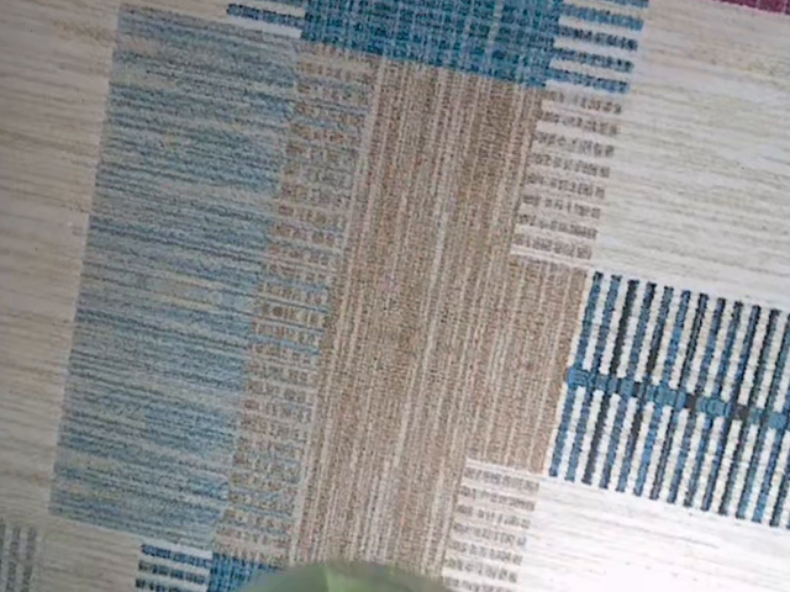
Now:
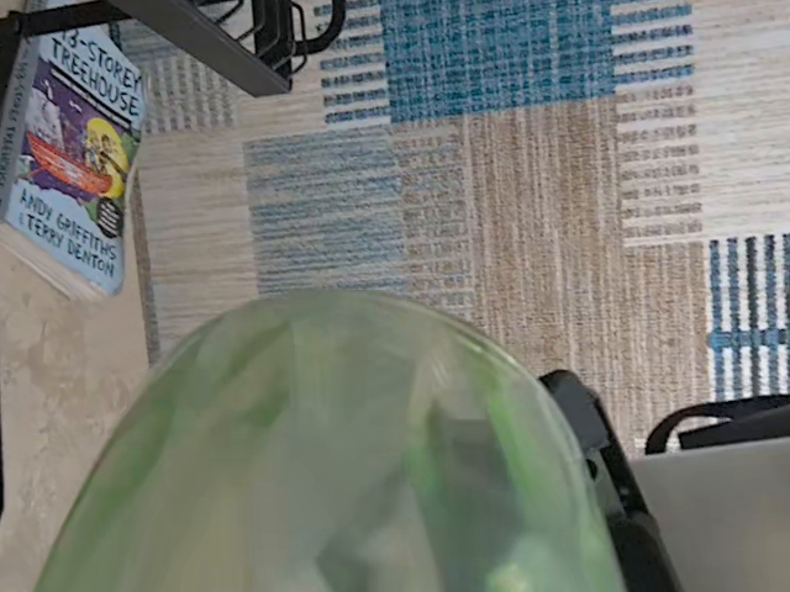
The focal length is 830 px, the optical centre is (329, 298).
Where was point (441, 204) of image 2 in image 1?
[331, 147]
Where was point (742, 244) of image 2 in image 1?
[624, 285]
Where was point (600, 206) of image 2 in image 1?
[497, 202]
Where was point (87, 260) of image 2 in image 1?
out of view
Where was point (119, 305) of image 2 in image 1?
out of view
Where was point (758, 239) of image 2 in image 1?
[641, 285]
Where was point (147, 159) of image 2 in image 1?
out of view
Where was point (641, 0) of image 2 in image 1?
out of view
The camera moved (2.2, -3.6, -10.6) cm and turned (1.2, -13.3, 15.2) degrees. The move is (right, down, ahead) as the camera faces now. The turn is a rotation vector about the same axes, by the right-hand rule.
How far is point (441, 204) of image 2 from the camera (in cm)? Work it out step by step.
Match in image 1: (331, 147)
Lens distortion: small, but non-square pixels can throw off triangulation
Depth by eye: about 74.8 cm
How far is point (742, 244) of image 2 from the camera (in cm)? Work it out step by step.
Match in image 1: (624, 285)
Lens distortion: small
Without the rotation = (624, 285) rotated by (-1.2, 13.3, -15.2) degrees = (849, 188)
Parallax in x = 849 - 742 = 107 px
Pixels from centre = 849 - 329 = 520 px
Depth = (focal length * move right - pixels from centre * move ahead) / parallax = (830 * 2.2 - 520 * (-10.6)) / 107 = (1826 - (-5512)) / 107 = 7338 / 107 = 68.6 cm
